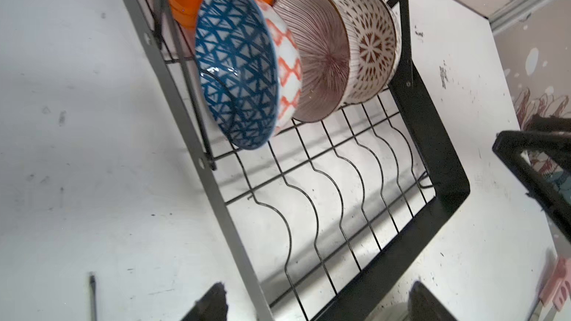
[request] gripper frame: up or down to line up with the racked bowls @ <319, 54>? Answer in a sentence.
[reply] In the tool frame, pointing straight at the racked bowls @ <319, 54> requires the gripper to move up.
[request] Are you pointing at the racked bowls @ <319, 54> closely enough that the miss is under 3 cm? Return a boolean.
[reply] false
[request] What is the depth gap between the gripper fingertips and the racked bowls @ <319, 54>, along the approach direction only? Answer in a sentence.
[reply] The axial distance from the jaws to the racked bowls @ <319, 54> is 22.0 cm.
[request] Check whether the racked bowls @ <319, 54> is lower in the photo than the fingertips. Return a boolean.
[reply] False.
